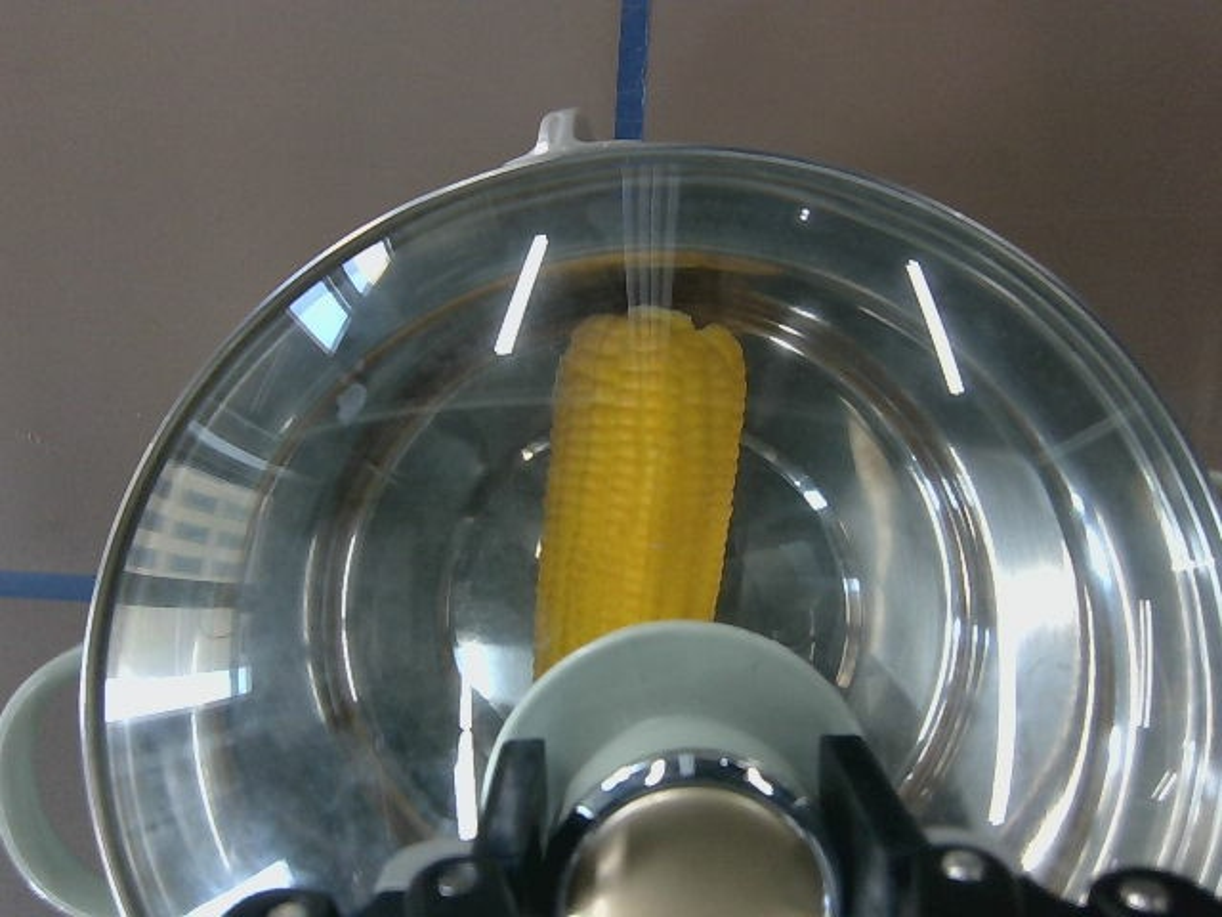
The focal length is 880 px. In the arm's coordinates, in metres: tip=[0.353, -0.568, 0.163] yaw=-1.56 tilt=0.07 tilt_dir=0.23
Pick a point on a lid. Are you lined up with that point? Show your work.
Lid: pixel (974, 524)
Where the gripper would land: (682, 784)
Gap right in the picture ≈ 0.087 m
Gap up in the picture ≈ 0.037 m
Picture right, in the arm's axes = (cos(yaw), sin(yaw)) = (cos(-1.56), sin(-1.56)) = (0.011, -1.000)
Picture up, in the arm's axes = (-sin(yaw), cos(yaw)) = (1.000, 0.011)
Move = gap right × picture right + gap up × picture up = 0.087 × (0.011, -1.000) + 0.037 × (1.000, 0.011) = (0.038, -0.087) m
New position = tip + move = (0.353, -0.568) + (0.038, -0.087) = (0.391, -0.655) m
Distance to move = √(0.038² + (-0.087)²) = 0.095 m
Lined up (within 0.02 m)? 0.095 ≥ 0.02, so no
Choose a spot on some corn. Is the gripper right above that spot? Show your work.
Corn: pixel (652, 390)
Where the gripper would land: (682, 784)
Gap right in the picture ≈ -0.002 m
Gap up in the picture ≈ 0.074 m
Picture right, in the arm's axes = (cos(yaw), sin(yaw)) = (cos(-1.56), sin(-1.56)) = (0.011, -1.000)
Picture up, in the arm's axes = (-sin(yaw), cos(yaw)) = (1.000, 0.011)
Move = gap right × picture right + gap up × picture up = -0.002 × (0.011, -1.000) + 0.074 × (1.000, 0.011) = (0.074, 0.003) m
New position = tip + move = (0.353, -0.568) + (0.074, 0.003) = (0.427, -0.565) m
Distance to move = √(0.074² + 0.003²) = 0.074 m
Lined up (within 0.02 m)? 0.074 ≥ 0.02, so no
